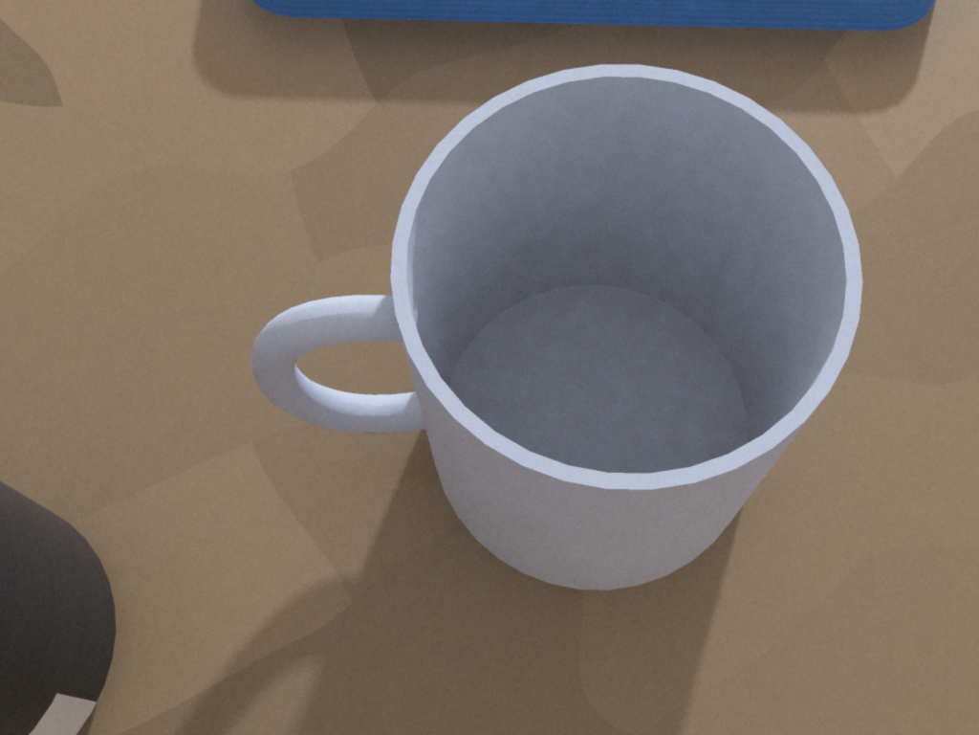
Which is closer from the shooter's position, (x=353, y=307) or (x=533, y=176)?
(x=353, y=307)

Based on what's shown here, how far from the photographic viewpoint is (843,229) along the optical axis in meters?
0.220

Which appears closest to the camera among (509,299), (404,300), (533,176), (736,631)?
(404,300)

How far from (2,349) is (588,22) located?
0.677ft

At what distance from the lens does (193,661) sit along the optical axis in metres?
0.298

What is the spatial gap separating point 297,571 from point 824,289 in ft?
0.518

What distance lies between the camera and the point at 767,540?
30.5 centimetres

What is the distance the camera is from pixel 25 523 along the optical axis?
0.254 metres

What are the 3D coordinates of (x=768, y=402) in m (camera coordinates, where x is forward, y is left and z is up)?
(0.285, -0.070, -0.009)

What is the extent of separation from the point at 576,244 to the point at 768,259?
0.194 ft

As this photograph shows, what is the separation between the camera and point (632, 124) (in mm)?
250

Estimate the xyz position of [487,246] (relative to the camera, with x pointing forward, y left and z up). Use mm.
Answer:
(282, 1, 30)

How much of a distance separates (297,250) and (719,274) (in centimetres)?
12.7

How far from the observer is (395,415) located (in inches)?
11.40

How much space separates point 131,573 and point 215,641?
30 millimetres

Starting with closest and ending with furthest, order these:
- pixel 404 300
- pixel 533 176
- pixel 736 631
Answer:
pixel 404 300
pixel 533 176
pixel 736 631

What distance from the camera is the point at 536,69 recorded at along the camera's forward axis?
360mm

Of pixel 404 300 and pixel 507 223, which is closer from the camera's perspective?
pixel 404 300

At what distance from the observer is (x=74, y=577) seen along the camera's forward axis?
0.273 meters

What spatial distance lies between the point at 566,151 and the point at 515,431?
8.7cm

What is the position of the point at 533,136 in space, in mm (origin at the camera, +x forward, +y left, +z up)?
(248, -10, 51)

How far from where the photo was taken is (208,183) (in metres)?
0.349
